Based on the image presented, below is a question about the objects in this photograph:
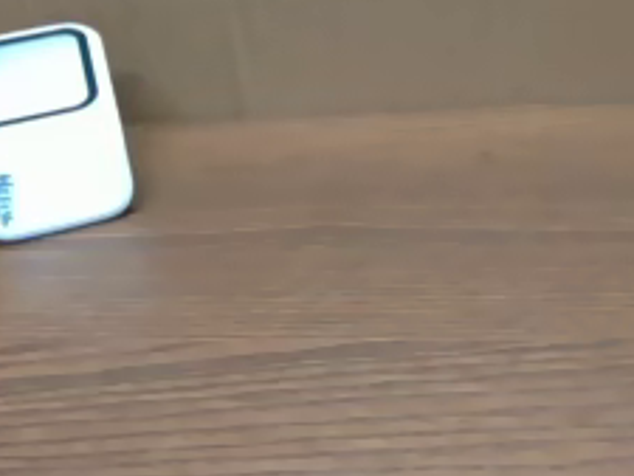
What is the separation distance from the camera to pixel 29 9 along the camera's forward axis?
64.5cm

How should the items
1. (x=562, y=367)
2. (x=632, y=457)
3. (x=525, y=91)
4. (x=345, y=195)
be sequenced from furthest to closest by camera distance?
(x=525, y=91) → (x=345, y=195) → (x=562, y=367) → (x=632, y=457)

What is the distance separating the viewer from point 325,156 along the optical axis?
58.6cm

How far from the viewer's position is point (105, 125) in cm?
52.4

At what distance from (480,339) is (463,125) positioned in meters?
0.23

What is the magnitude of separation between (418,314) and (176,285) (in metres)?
0.13

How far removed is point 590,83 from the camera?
599 millimetres

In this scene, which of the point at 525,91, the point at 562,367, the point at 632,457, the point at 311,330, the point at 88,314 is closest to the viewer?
the point at 632,457

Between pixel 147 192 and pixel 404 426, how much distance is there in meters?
0.27

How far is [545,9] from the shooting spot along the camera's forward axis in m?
0.58

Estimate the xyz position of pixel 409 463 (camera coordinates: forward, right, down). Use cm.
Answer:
(35.4, 3.6, 8.4)

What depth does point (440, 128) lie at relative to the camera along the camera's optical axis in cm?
60.3

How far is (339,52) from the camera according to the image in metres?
0.62

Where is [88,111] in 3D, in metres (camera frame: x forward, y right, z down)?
(0.530, -0.131, -0.074)

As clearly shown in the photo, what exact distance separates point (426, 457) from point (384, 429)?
0.02m

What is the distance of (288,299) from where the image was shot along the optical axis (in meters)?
0.46

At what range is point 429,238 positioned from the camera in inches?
19.15

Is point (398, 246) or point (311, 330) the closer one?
point (311, 330)

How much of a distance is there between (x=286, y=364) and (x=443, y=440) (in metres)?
0.08

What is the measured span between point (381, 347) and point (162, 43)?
0.33 metres

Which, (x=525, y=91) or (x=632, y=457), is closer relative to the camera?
(x=632, y=457)

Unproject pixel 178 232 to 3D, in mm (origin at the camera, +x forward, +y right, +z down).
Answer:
(527, -77, -4)

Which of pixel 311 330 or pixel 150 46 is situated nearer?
pixel 311 330
